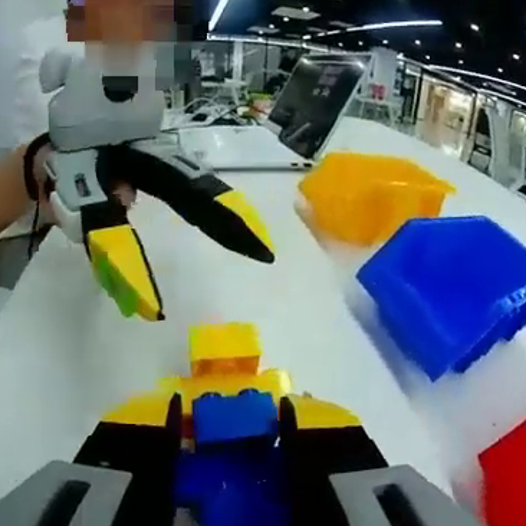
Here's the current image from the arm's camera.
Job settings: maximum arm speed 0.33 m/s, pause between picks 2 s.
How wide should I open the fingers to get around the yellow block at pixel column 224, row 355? Around 3.2 cm, I'd say.
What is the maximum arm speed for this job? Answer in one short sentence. The maximum arm speed is 0.33 m/s.
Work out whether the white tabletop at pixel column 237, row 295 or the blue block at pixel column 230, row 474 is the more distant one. The white tabletop is further.
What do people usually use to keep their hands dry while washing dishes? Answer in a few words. Rubber gloves
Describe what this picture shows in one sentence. A gripper holds blue and yellow toy bricks over a white table, with a second gripper, coloured plastic bins and an open laptop beyond it.
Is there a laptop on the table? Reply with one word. Yes
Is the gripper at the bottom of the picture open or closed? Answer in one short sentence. The gripper is closed around some toy bricks.
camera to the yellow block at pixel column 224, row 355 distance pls I'd say 12.5 cm.
